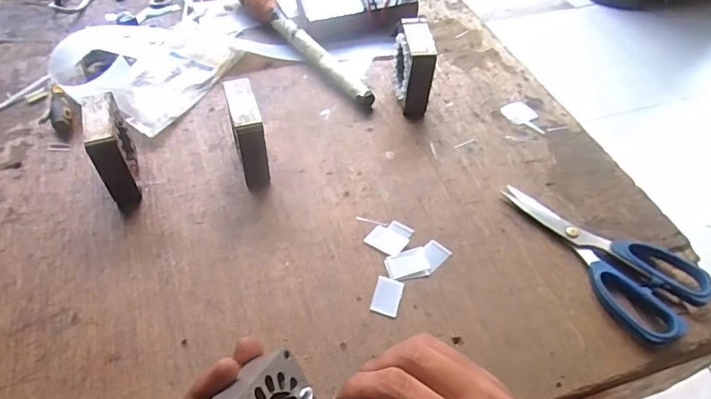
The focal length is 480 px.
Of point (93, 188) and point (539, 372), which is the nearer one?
point (539, 372)

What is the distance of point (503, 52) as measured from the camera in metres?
0.64

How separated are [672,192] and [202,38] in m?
1.40

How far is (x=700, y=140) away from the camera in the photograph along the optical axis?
158.7 cm

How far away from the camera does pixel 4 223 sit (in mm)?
422

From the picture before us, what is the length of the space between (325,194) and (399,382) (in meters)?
0.26

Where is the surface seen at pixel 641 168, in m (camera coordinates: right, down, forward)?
(0.874, -0.093, 1.531)

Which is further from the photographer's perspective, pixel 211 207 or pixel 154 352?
pixel 211 207

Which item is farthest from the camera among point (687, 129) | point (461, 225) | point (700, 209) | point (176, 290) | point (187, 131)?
point (687, 129)

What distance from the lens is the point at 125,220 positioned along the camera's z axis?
433mm

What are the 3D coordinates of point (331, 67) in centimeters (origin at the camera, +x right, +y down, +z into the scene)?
(-2.9, -15.1, 55.8)

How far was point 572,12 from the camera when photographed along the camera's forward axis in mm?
1991

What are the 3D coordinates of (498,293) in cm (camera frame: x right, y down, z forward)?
(11.8, 7.9, 40.0)

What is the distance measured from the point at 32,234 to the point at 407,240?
340mm

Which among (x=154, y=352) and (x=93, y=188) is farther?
(x=93, y=188)

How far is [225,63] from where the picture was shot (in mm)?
586

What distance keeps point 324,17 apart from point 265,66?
101mm

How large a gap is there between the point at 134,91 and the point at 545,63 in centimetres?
157.5

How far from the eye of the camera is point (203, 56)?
588mm

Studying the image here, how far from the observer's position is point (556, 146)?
0.52 metres

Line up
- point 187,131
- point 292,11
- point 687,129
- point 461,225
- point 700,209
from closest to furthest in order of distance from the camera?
point 461,225 < point 187,131 < point 292,11 < point 700,209 < point 687,129

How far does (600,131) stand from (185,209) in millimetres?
1545

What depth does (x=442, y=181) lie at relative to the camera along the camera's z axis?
0.48m
